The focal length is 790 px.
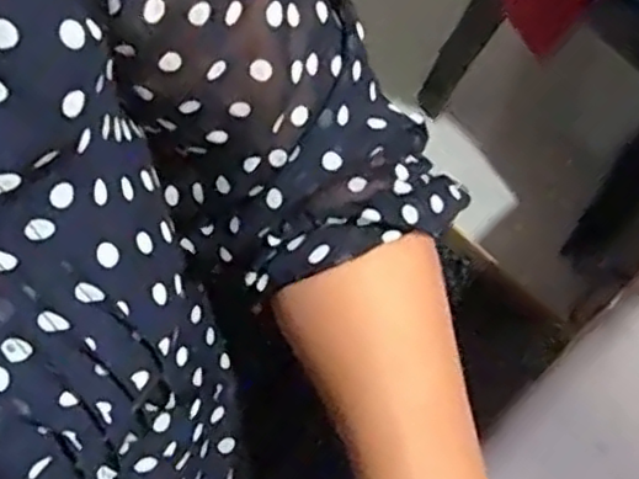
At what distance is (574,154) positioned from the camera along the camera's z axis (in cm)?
104.6

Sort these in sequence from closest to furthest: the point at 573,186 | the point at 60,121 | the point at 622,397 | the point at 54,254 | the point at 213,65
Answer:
1. the point at 60,121
2. the point at 54,254
3. the point at 213,65
4. the point at 622,397
5. the point at 573,186

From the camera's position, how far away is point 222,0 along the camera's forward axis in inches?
10.38

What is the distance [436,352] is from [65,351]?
0.169m

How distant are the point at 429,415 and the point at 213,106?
15.0 centimetres

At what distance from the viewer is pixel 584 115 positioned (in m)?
1.001

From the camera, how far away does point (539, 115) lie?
41.26 inches

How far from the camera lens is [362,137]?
1.122 feet

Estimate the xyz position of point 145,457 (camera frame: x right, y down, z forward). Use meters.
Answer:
(-0.075, 0.094, 0.334)

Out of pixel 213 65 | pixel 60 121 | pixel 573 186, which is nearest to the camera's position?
pixel 60 121

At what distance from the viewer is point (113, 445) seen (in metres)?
0.259

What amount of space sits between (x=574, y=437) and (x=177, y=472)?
0.642 ft

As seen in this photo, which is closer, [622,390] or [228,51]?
[228,51]

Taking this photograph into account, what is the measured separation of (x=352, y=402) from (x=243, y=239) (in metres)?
0.087

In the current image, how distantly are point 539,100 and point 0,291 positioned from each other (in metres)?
0.920

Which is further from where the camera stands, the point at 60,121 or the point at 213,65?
the point at 213,65

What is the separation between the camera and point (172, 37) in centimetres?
26.0

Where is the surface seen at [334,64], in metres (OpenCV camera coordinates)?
(0.006, -0.071, 0.331)

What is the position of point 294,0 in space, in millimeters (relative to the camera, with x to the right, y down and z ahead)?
(-10, -88, 300)

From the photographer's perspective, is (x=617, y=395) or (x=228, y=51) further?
(x=617, y=395)

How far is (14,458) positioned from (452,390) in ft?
0.609

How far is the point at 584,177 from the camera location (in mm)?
1053

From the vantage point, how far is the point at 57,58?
19.9cm
